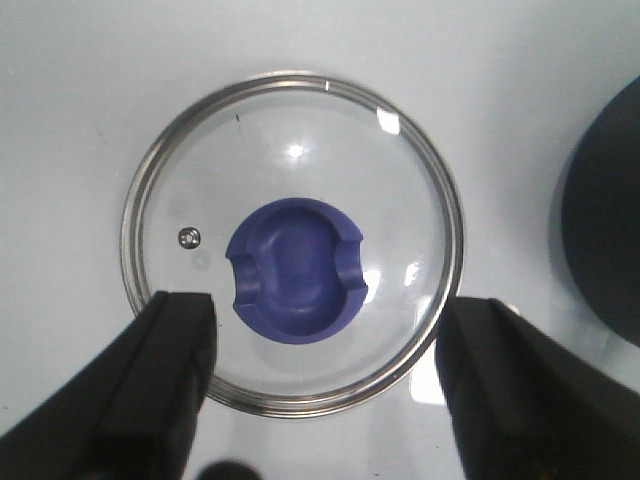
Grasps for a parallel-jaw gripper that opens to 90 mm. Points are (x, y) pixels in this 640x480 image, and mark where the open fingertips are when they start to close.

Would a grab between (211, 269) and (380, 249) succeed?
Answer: Yes

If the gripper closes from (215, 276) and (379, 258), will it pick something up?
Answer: Yes

